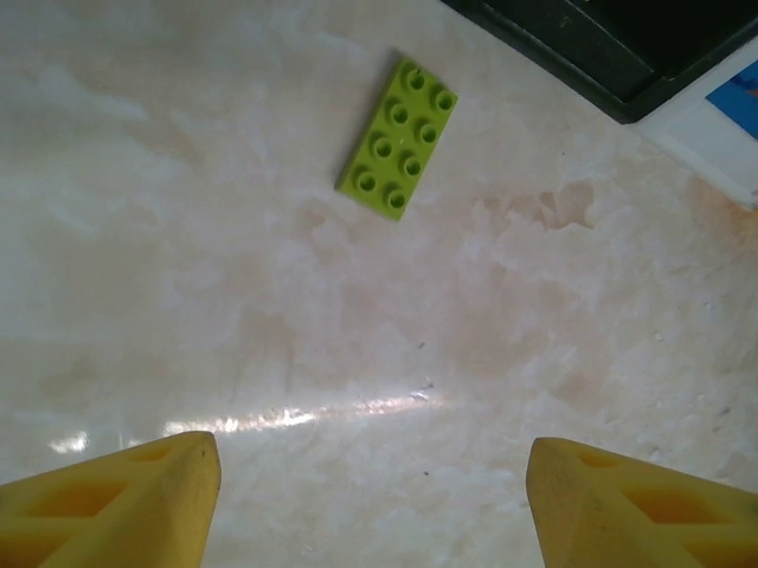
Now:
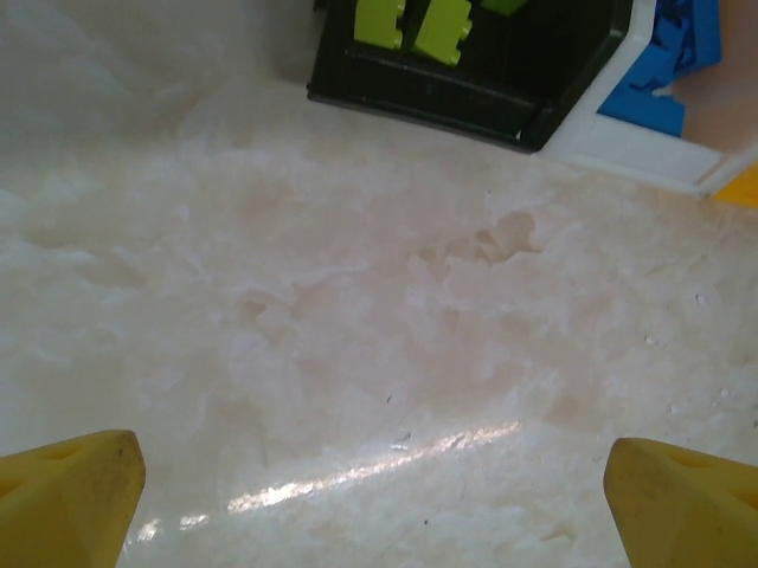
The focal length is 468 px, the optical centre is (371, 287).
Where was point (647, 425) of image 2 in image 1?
[633, 414]
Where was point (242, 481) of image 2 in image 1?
[259, 402]
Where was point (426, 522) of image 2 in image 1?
[427, 473]
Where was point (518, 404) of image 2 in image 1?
[534, 373]
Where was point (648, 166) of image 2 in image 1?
[721, 164]
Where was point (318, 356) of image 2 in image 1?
[364, 286]
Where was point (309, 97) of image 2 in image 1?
out of view
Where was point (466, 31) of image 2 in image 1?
out of view
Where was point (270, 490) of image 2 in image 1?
[286, 417]
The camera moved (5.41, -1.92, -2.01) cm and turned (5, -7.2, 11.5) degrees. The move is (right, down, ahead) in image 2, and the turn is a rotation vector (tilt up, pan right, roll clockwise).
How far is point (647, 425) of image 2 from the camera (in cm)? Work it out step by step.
In image 1: (633, 414)
Lens distortion: small
Corrected for the turn = (633, 414) rotated by (-5, 7.2, -11.5) degrees = (752, 404)
Disparity in x = 752 - 647 = 105 px
Pixels from centre = 752 - 371 = 381 px
Depth = (focal length * move right - pixels from centre * move ahead) / disparity = (468 * 5.41 - 381 * (-2.01)) / 105 = (2531.88 - (-765.81)) / 105 = 3297.69 / 105 = 31.4 cm
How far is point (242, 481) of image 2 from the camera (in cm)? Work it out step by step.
In image 1: (259, 402)
Lens distortion: small
Corrected for the turn = (259, 402) rotated by (-5, 7.2, -11.5) degrees = (346, 458)
Disparity in x = 346 - 242 = 104 px
Pixels from centre = 346 - 371 = -25 px
Depth = (focal length * move right - pixels from centre * move ahead) / disparity = (468 * 5.41 - (-25) * (-2.01)) / 104 = (2531.88 - 50.25) / 104 = 2481.63 / 104 = 23.9 cm
